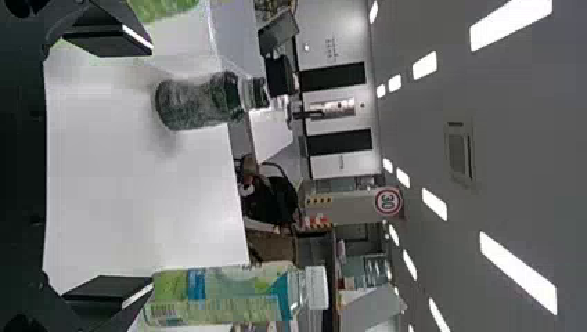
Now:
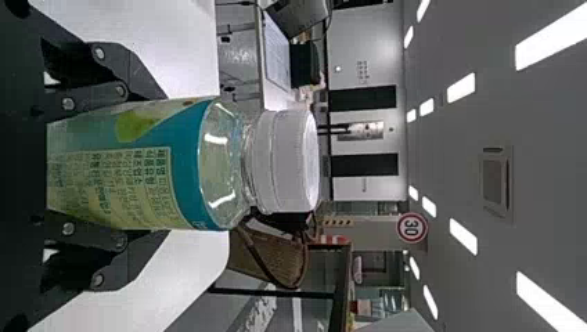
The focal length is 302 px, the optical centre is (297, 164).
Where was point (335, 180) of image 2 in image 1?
[313, 159]
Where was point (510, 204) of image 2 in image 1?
[472, 173]
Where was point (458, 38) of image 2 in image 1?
[420, 16]
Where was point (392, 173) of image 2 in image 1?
[367, 148]
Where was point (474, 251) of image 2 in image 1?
[444, 217]
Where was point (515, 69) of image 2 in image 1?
[471, 50]
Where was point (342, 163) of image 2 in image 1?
[318, 142]
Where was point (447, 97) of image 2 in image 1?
[413, 74]
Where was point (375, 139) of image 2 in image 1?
[348, 116]
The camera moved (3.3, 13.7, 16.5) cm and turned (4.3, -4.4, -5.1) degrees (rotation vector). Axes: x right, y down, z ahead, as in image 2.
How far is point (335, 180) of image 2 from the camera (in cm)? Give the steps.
In image 1: (313, 159)
Lens distortion: small
Corrected for the turn = (313, 159) rotated by (-4.3, 4.4, 5.1) degrees = (336, 184)
Shift in y = 184 - 180 = 4 px, too small to triangulate
Depth ~ 857.7 cm
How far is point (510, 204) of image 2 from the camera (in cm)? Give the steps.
In image 1: (472, 173)
Lens distortion: small
Corrected for the turn = (472, 173) rotated by (-4.3, 4.4, 5.1) degrees = (503, 214)
Shift in y = 214 - 204 = 10 px
Pixels from centre = 214 - 164 = 50 px
Depth = (focal length * move down - pixels from centre * move ahead) / shift = (302 * 13.7 - 50 * 16.5) / 10 = (4137.4 - 825) / 10 = 3312.4 / 10 = 331.2 cm
